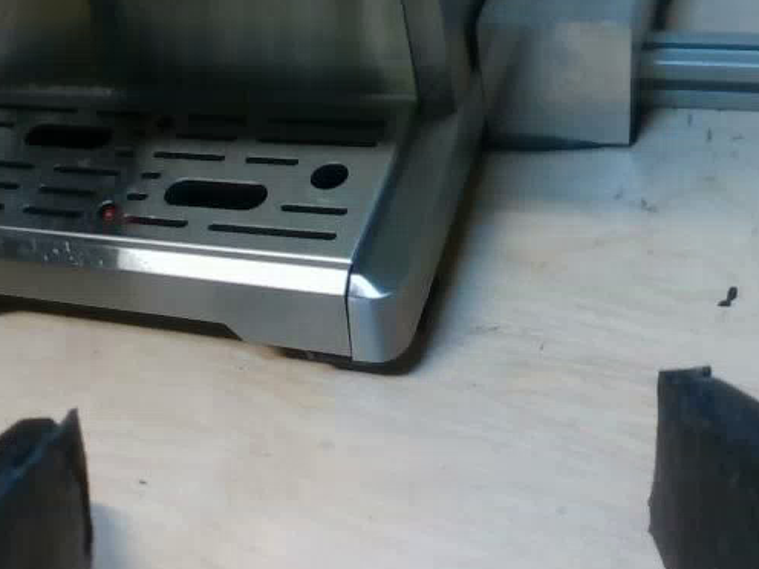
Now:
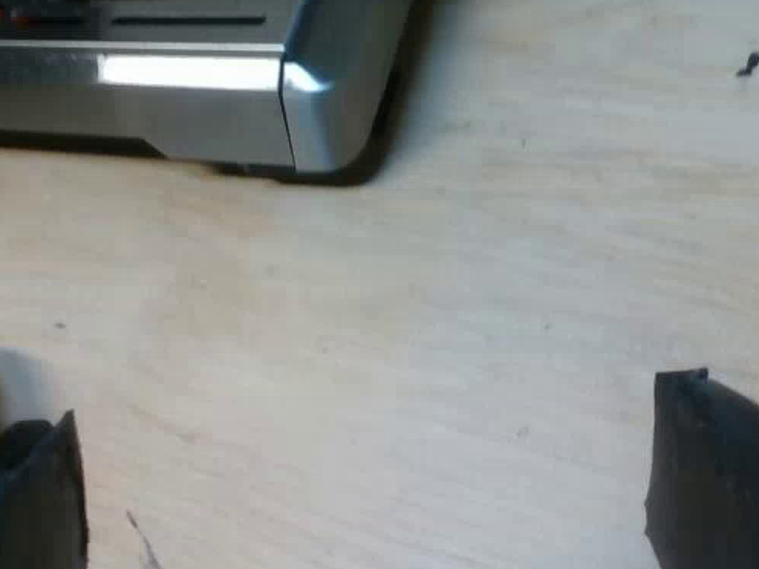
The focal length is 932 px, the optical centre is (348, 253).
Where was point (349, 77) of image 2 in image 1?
[403, 288]
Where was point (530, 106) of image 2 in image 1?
[548, 317]
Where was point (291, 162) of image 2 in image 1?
[349, 353]
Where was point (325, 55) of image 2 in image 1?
[384, 269]
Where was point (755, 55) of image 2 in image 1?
[733, 289]
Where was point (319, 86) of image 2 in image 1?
[379, 294]
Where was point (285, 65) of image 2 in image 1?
[351, 275]
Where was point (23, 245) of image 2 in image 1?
[112, 407]
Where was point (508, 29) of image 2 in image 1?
[530, 250]
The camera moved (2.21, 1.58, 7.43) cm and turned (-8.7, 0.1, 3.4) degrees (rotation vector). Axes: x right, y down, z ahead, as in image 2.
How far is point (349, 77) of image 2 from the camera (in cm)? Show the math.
In image 1: (403, 288)
Lens distortion: small
Corrected for the turn = (403, 288) rotated by (8.7, -0.1, -3.4) degrees = (399, 143)
Shift in y = 143 − 77 = 66 px
Pixels from centre = 143 − 253 = -110 px
Depth = (focal length × move down − pixels from centre × move ahead) ÷ shift = (932 × 1.58 − (-110) × 7.43) ÷ 66 = (1472.56 − (-817.3)) ÷ 66 = 2289.86 ÷ 66 = 34.7 cm
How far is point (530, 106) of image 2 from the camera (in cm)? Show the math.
In image 1: (548, 317)
Lens distortion: small
Corrected for the turn = (548, 317) rotated by (8.7, -0.1, -3.4) degrees = (546, 163)
Shift in y = 163 − 106 = 57 px
Pixels from centre = 163 − 253 = -90 px
Depth = (focal length × move down − pixels from centre × move ahead) ÷ shift = (932 × 1.58 − (-90) × 7.43) ÷ 57 = (1472.56 − (-668.7)) ÷ 57 = 2141.26 ÷ 57 = 37.6 cm
